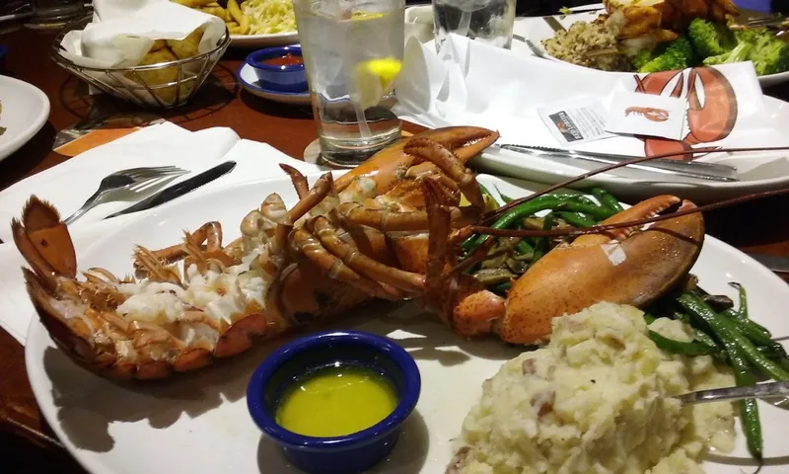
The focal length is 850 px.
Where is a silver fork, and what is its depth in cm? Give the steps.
Position in the image: (126, 184)
Endpoints: (64, 220), (186, 170)
Apparent size = sqrt((186 - 64)^2 + (220 - 170)^2) = 132 px
True size: about 9.0 cm
Distance from the camera = focal length * true size / apparent size = 850 * 9.0 / 132 = 58.0 cm
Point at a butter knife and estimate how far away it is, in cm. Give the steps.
Position in the image: (648, 165)
Endpoints: (498, 145), (735, 175)
Apparent size = sqrt((735 - 498)^2 + (175 - 145)^2) = 239 px
True size: about 15.2 cm
Distance from the camera = focal length * true size / apparent size = 850 * 15.2 / 239 = 54.1 cm
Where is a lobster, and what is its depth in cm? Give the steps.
Position in the image: (342, 266)
Endpoints: (32, 300), (702, 226)
Apparent size = sqrt((702 - 32)^2 + (300 - 226)^2) = 674 px
True size: about 35.4 cm
Distance from the camera = focal length * true size / apparent size = 850 * 35.4 / 674 = 44.6 cm
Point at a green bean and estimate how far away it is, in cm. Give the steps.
Position in the image: (748, 403)
Endpoints: (732, 339), (759, 461)
Apparent size = sqrt((759 - 732)^2 + (461 - 339)^2) = 125 px
True size: about 5.7 cm
Distance from the camera = focal length * true size / apparent size = 850 * 5.7 / 125 = 38.8 cm
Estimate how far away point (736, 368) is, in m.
0.401
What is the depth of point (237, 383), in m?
0.435
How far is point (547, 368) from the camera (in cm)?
37.9
